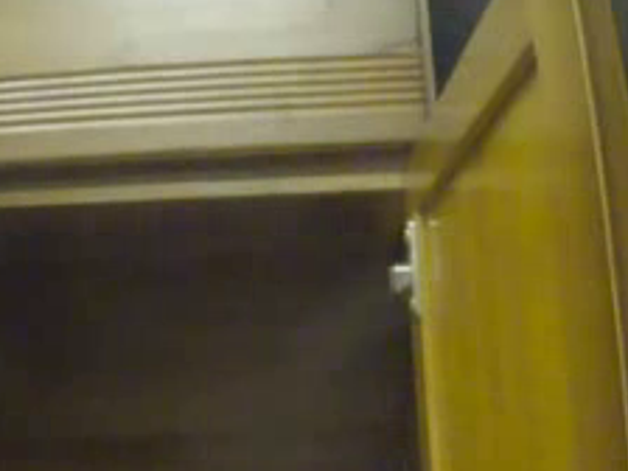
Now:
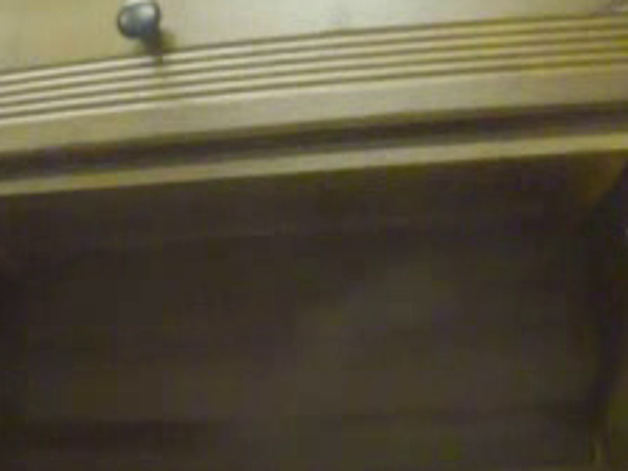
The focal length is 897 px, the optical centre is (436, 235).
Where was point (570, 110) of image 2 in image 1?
[339, 149]
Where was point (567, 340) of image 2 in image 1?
[375, 368]
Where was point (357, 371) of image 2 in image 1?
[168, 394]
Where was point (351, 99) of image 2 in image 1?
[128, 133]
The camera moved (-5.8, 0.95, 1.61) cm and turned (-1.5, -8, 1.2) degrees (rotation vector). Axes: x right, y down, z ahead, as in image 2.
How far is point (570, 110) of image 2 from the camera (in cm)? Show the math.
Match in image 1: (339, 149)
Lens distortion: too large to triangulate
Depth: about 47.1 cm
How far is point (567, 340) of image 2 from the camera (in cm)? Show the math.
Match in image 1: (375, 368)
Lens distortion: too large to triangulate
Depth: about 81.0 cm
